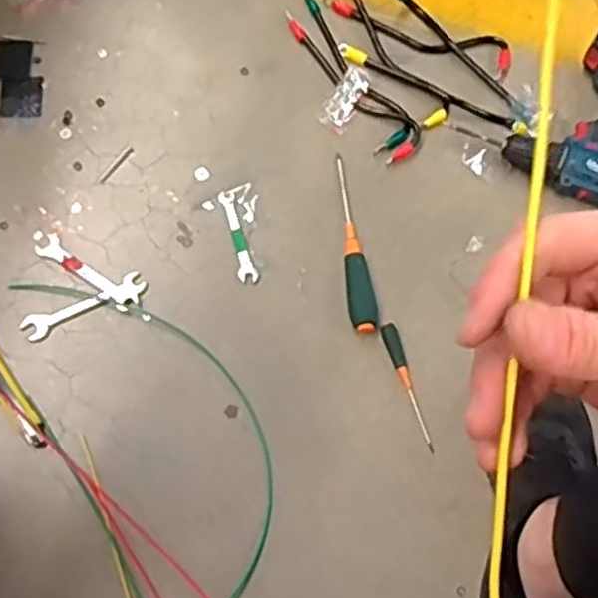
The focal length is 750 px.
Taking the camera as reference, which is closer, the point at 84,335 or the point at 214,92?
the point at 84,335

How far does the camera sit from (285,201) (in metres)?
0.91

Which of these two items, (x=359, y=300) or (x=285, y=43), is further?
(x=285, y=43)

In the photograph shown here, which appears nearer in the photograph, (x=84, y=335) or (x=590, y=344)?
(x=590, y=344)

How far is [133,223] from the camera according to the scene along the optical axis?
0.90 metres

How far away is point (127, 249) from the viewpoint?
2.902ft

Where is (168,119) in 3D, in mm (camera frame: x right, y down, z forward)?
(-165, -228, 948)

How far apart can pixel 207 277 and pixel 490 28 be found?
0.50 m

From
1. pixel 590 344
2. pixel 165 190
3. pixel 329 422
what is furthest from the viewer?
pixel 165 190

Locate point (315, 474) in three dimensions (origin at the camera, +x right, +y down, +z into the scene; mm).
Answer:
(18, 190, 807)

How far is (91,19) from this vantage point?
0.98 meters

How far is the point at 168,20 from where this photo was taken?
98.6cm

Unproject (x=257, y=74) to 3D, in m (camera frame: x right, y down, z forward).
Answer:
(-0.053, -0.288, 0.967)

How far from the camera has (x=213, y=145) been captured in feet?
3.08

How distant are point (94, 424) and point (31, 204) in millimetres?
284

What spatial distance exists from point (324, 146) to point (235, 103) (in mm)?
129

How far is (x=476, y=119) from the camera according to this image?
0.94m

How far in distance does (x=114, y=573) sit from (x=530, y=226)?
0.66m

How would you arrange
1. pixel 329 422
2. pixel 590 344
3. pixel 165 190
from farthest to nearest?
pixel 165 190, pixel 329 422, pixel 590 344

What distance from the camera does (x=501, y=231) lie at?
888 millimetres

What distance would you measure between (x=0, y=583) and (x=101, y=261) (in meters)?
0.37

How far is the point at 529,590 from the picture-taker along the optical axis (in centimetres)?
68.9

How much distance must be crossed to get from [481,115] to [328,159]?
199mm
